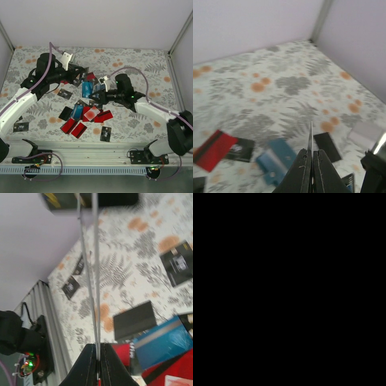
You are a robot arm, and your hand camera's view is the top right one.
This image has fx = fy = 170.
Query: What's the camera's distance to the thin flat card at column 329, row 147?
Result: 45.7 cm
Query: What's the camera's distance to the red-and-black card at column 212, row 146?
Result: 39.5 cm
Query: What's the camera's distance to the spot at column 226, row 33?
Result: 54.1 cm
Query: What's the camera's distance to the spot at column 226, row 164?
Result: 37.6 cm
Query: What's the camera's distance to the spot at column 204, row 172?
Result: 35.9 cm
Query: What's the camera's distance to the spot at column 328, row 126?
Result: 50.4 cm
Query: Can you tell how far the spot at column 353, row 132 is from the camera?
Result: 17.9 cm
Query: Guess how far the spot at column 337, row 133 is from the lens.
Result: 49.5 cm
